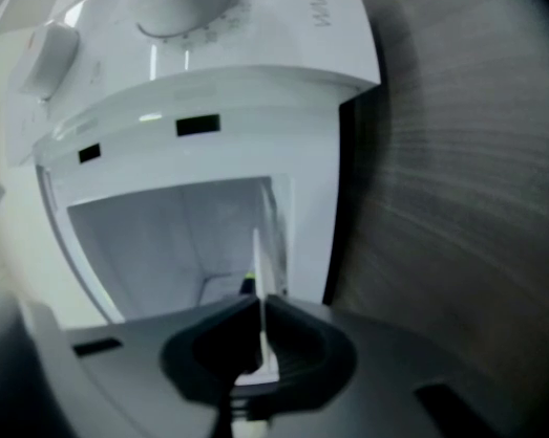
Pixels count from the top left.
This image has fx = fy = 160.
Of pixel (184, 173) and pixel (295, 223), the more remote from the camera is pixel (295, 223).
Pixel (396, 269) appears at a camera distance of 7.1cm.
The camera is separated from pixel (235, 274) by 41.8cm.
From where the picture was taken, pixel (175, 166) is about 7.6cm away.
